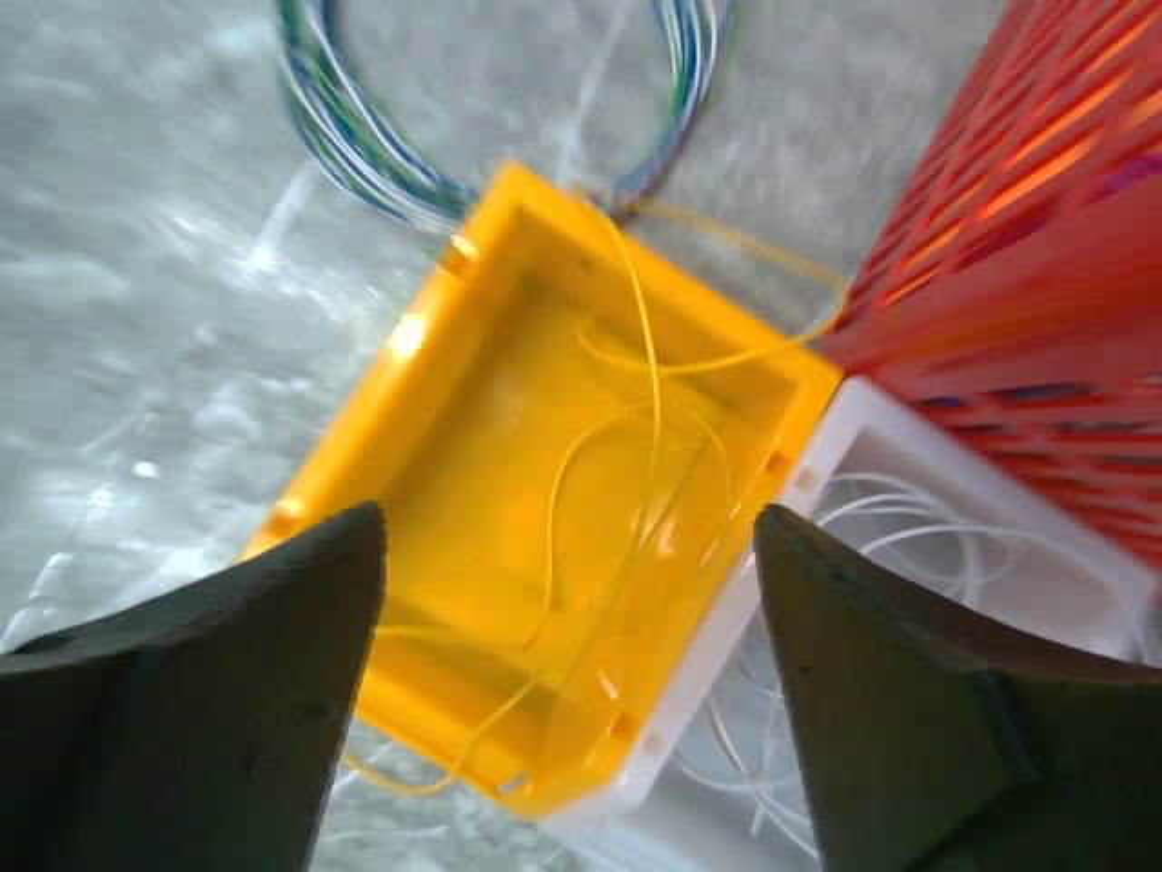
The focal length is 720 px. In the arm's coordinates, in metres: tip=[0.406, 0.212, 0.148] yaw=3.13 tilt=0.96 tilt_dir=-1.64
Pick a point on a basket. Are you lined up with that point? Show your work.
Basket: at (1003, 309)
Where the gripper would land if it went straight down: (555, 505)
Gap right in the picture: about 0.087 m
Gap up in the picture: about 0.042 m
Picture right, in the arm's axes = (cos(yaw), sin(yaw)) = (cos(3.13), sin(3.13)) = (-1.000, 0.012)
Picture up, in the arm's axes = (-sin(yaw), cos(yaw)) = (-0.012, -1.000)
Move = gap right * picture right + gap up * picture up = 0.087 * (-1.000, 0.012) + 0.042 * (-0.012, -1.000) = (-0.088, -0.041) m
Goal = tip + move = (0.406, 0.212) + (-0.088, -0.041) = (0.318, 0.171) m
Distance to move = sqrt((-0.088)^2 + (-0.041)^2) = 0.097 m
Lined up (within 0.02 m)? 0.097 >= 0.02, so no
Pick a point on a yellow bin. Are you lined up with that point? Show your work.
Yellow bin: at (494, 373)
Where the gripper would land if it went straight down: (555, 505)
Gap right in the picture: about -0.024 m
Gap up in the picture: about 0.051 m
Picture right, in the arm's axes = (cos(yaw), sin(yaw)) = (cos(3.13), sin(3.13)) = (-1.000, 0.012)
Picture up, in the arm's axes = (-sin(yaw), cos(yaw)) = (-0.012, -1.000)
Move = gap right * picture right + gap up * picture up = -0.024 * (-1.000, 0.012) + 0.051 * (-0.012, -1.000) = (0.023, -0.051) m
Goal = tip + move = (0.406, 0.212) + (0.023, -0.051) = (0.429, 0.161) m
Distance to move = sqrt(0.023^2 + (-0.051)^2) = 0.056 m
Lined up (within 0.02 m)? 0.056 >= 0.02, so no
